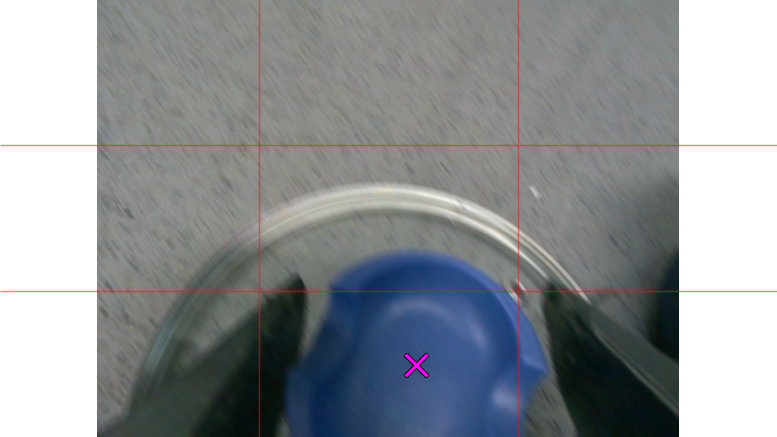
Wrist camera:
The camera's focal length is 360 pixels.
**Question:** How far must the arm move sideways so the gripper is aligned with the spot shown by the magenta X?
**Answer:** Left by 0.3 centimeters

